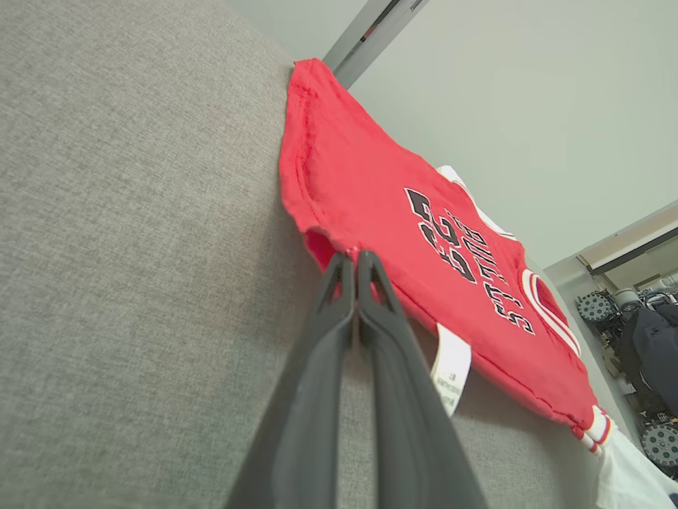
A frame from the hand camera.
<question>camera to point <584, 268> distance pls
Use millimetres. Digits only.</question>
<answer>3712</answer>
<question>Please report the distance between the lens and point <119, 230>. Use millimetres. Digits only.</question>
<answer>136</answer>
<question>Compute the depth of point <232, 394> in camera coordinates. Use millimetres. Digits only.</question>
<answer>138</answer>
<question>For this image, determine the depth of point <655, 60>. Use millimetres. Digits only.</question>
<answer>663</answer>
<question>depth of point <453, 244>
Use millimetres. Digits only.</question>
<answer>323</answer>
